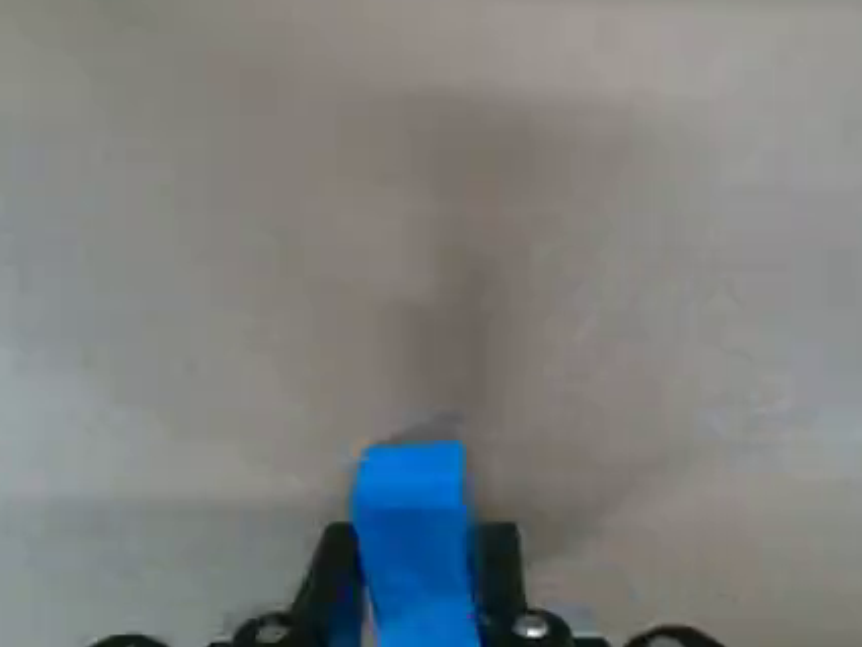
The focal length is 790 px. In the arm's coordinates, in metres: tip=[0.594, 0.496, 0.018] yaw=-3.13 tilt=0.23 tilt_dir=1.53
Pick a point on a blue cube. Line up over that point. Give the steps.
Blue cube: pixel (408, 526)
Where the gripper would land: (426, 556)
Offset right in the image ~ -0.002 m
Offset up in the image ~ 0.019 m
Image right, in the arm's axes = (cos(yaw), sin(yaw)) = (cos(-3.13), sin(-3.13)) = (-1.000, -0.012)
Image up, in the arm's axes = (-sin(yaw), cos(yaw)) = (0.012, -1.000)
Move = offset right * image right + offset up * image up = -0.002 * (-1.000, -0.012) + 0.019 * (0.012, -1.000) = (0.002, -0.019) m
New position = tip + move = (0.594, 0.496) + (0.002, -0.019) = (0.596, 0.477) m
Length of the move = sqrt(0.002**2 + (-0.019)**2) = 0.019 m
Lined up before the move (within 0.02 m)? 0.019 < 0.02, so yes
